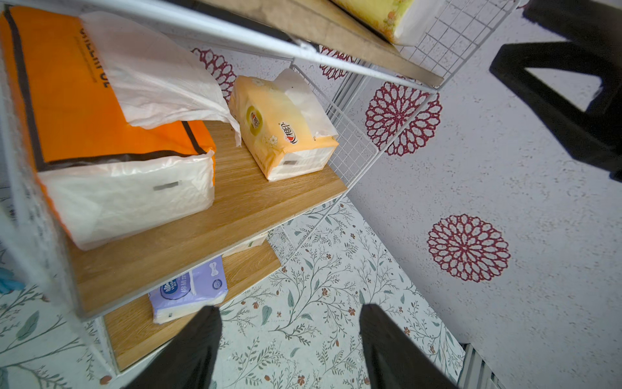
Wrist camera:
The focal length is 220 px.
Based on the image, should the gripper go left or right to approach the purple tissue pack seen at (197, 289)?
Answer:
Left
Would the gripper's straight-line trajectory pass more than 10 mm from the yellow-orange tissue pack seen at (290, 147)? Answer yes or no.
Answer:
Yes
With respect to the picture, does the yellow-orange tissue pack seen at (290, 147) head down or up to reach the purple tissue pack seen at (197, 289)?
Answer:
Down
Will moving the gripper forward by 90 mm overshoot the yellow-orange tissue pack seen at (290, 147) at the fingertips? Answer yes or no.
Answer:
No
